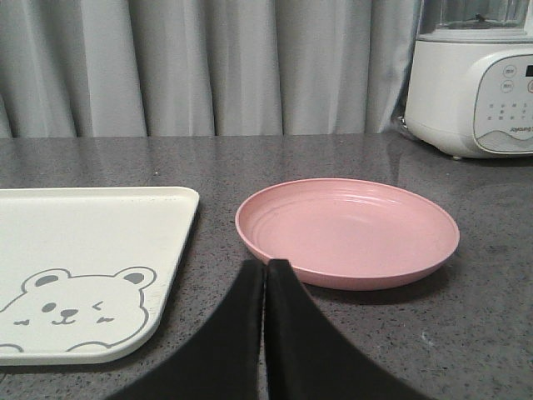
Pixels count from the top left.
The gripper needs to line up with the bear drawing; what side-to-side move does that take? No need to be exact. Reply in plain English. -> About 0.14 m to the left.
Is the gripper more to the left than the pink plate is? -> Yes
Quick check: fingertips to the pink plate, along the approach axis, how far? No need to be exact. Reply in plain English. -> Approximately 0.25 m.
how far till the fingertips are even with the bear drawing
No need to be exact. Reply in plain English. -> Still 0.15 m.
In the eye-in-hand camera, how far vertically is the bear drawing from the gripper's approach line? No need to be exact. Reply in plain English. -> You need 0.12 m down.
